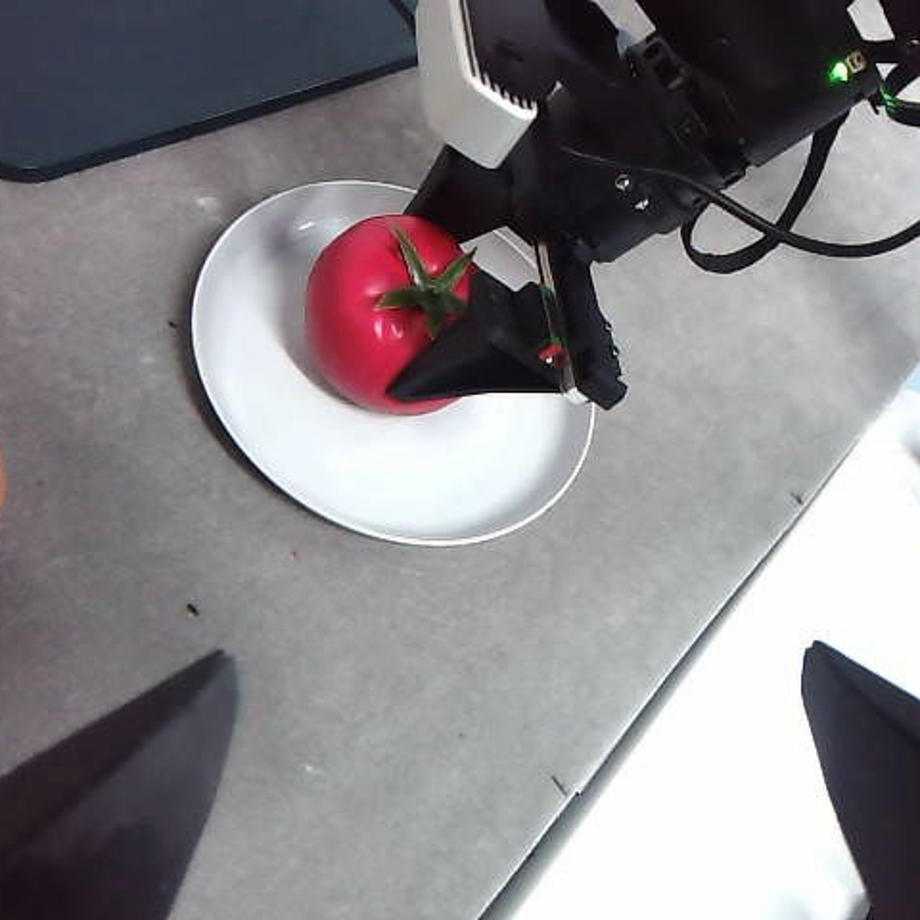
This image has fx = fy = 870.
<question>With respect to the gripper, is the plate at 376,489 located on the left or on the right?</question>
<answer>left</answer>
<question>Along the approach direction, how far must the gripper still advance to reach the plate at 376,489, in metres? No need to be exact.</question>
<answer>0.24 m</answer>
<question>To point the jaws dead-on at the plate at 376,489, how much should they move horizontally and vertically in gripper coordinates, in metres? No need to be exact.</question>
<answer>0.06 m to the left, 0.07 m down</answer>
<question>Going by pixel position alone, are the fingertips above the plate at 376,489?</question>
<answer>no</answer>
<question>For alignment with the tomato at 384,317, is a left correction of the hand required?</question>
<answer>yes</answer>
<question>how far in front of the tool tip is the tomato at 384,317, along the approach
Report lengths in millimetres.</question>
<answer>243 mm</answer>
